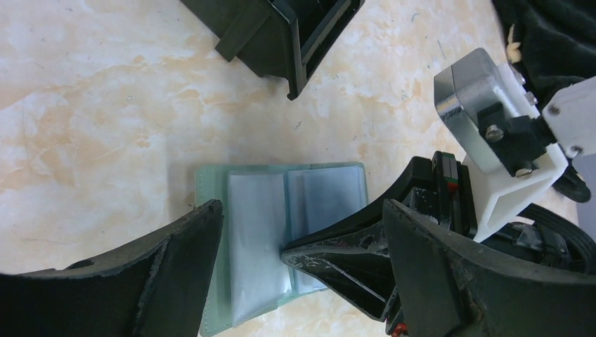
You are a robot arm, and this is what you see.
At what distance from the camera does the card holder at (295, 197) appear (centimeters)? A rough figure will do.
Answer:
about 23 centimetres
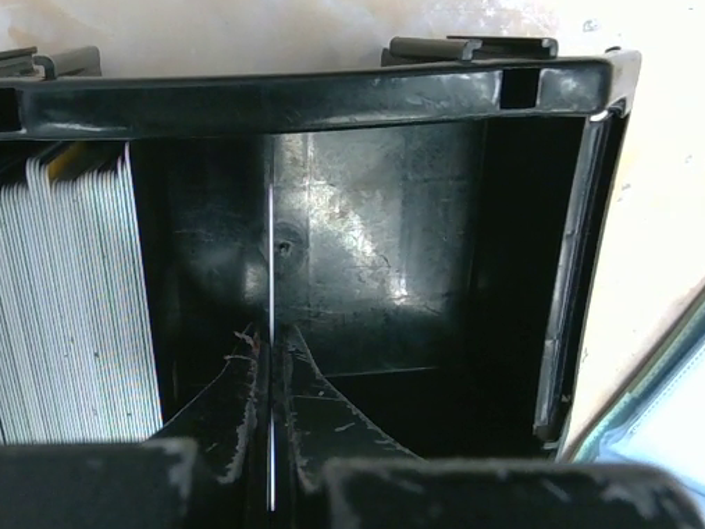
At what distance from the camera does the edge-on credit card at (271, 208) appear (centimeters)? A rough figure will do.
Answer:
about 18 centimetres
